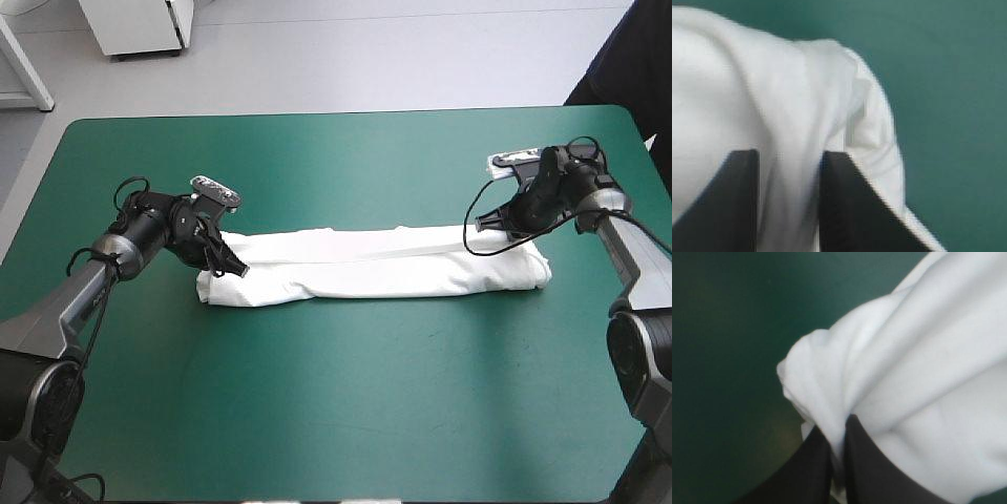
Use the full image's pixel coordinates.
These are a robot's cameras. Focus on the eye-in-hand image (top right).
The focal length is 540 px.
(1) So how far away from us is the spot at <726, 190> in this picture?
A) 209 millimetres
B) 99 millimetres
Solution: B
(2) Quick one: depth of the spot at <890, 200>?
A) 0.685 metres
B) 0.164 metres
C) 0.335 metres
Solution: B
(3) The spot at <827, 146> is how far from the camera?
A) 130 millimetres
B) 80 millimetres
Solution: A
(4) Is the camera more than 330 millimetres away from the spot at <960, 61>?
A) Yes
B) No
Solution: B
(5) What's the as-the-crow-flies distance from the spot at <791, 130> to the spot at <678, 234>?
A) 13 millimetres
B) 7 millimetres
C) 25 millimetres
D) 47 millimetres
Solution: D
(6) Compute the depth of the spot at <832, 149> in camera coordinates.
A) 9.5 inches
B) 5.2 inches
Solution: B
